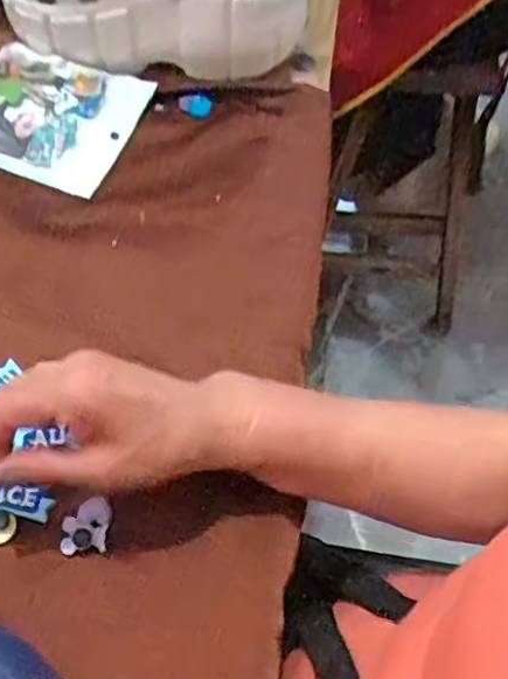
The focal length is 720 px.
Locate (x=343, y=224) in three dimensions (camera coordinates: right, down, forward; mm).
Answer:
(136, -171, 1179)

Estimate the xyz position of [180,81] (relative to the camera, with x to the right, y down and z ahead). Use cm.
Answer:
(-5.9, -19.6, 59.1)

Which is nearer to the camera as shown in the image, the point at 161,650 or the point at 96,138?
the point at 161,650

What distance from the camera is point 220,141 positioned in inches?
22.61

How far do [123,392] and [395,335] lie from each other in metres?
0.970

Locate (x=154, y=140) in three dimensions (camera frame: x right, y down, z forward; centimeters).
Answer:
(-7.8, -14.9, 57.7)

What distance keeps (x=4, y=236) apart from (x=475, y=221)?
88.7 centimetres

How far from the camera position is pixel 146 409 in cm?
33.8

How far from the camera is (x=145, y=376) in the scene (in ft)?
1.161

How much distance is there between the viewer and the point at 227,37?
56.6 centimetres

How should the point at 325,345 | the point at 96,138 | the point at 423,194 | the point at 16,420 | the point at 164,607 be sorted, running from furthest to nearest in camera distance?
the point at 325,345, the point at 423,194, the point at 96,138, the point at 164,607, the point at 16,420

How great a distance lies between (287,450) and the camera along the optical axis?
368mm

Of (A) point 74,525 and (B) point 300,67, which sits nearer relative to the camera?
(A) point 74,525

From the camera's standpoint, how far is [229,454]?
357 mm

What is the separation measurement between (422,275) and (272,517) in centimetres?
88.7

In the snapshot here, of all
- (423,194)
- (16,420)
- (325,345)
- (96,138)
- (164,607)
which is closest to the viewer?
(16,420)

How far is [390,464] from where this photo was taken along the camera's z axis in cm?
37.9

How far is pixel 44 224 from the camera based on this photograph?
533 millimetres

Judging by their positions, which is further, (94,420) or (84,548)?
(84,548)

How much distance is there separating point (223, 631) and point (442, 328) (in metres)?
0.971

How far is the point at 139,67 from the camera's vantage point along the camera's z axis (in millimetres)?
601

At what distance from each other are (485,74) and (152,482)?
2.733ft

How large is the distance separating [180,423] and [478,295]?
100.2 centimetres
